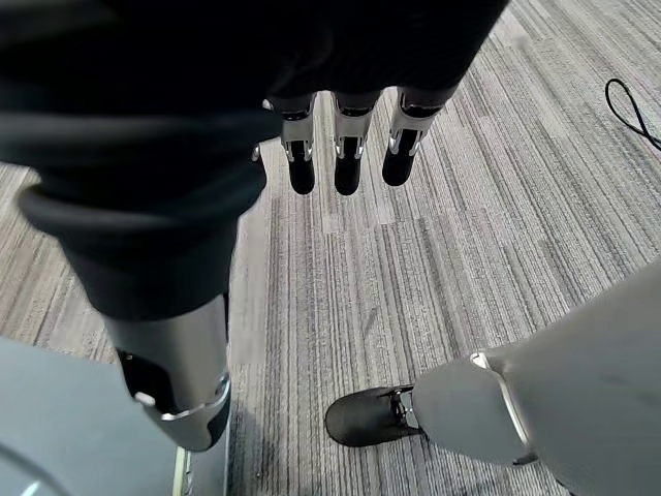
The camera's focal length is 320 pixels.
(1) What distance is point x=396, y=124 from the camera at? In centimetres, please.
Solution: Around 15.0 cm
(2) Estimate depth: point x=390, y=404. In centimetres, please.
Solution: Around 44.9 cm
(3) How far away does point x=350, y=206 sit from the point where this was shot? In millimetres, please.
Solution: Around 672 mm
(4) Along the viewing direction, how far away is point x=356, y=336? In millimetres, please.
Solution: Around 546 mm
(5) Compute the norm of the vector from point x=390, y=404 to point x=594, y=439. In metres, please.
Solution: Around 0.350 m
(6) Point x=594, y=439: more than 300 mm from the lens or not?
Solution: No
